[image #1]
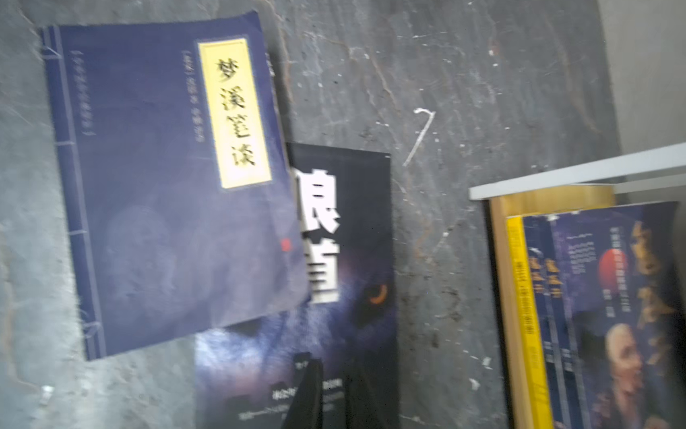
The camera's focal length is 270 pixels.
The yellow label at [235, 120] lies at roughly 17.3 cm from the camera.
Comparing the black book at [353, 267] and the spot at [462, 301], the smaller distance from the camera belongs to the black book at [353, 267].
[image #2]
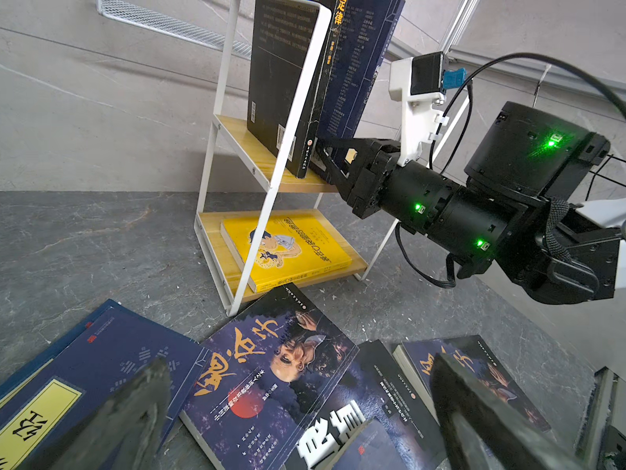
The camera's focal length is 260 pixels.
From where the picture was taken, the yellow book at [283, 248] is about 46.2 cm away.
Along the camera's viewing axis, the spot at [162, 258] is 41.5 cm out.
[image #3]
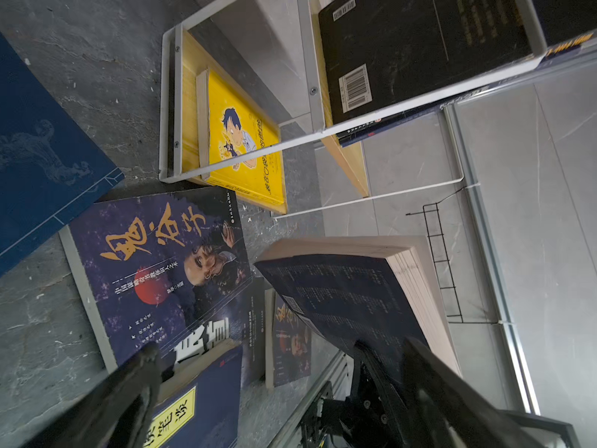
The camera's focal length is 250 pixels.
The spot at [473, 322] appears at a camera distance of 78.2 cm.
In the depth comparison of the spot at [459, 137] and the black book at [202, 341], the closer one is the black book at [202, 341].
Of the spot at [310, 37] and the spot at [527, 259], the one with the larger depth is the spot at [527, 259].
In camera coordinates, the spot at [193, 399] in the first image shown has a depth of 16.2 cm.
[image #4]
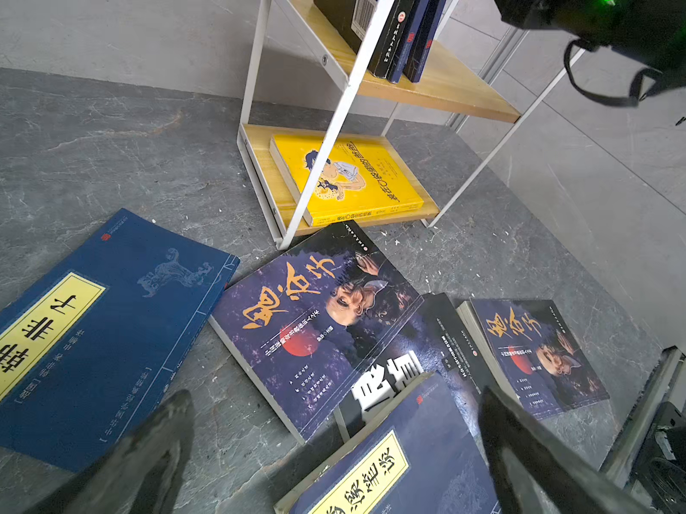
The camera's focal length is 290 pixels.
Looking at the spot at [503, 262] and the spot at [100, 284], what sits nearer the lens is the spot at [100, 284].
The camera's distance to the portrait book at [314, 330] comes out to 28.8 cm.
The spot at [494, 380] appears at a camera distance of 36.4 cm.
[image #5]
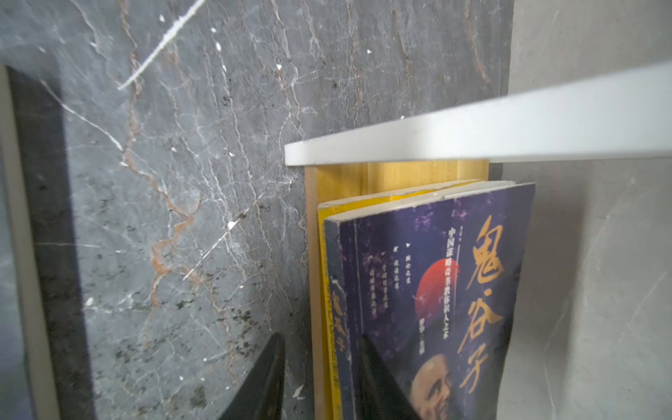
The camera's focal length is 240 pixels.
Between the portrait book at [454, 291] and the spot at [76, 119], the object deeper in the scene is the portrait book at [454, 291].
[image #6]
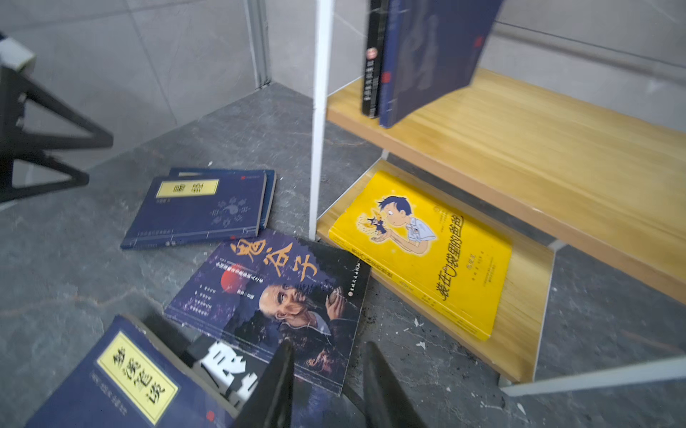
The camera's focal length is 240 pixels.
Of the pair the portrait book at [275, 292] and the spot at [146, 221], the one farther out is the spot at [146, 221].
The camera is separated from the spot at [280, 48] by 64.9 cm.
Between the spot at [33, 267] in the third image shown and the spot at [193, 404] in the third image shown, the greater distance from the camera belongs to the spot at [193, 404] in the third image shown.
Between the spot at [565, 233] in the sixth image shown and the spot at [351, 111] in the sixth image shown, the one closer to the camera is the spot at [565, 233] in the sixth image shown.
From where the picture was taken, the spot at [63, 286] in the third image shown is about 19.3 cm away.
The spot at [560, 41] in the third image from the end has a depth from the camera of 68.7 cm.
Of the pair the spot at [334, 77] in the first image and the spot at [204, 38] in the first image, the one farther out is the spot at [334, 77] in the first image.
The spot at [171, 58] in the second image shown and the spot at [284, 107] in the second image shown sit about 30.6 cm from each other.
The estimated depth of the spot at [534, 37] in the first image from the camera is 36.7 cm.
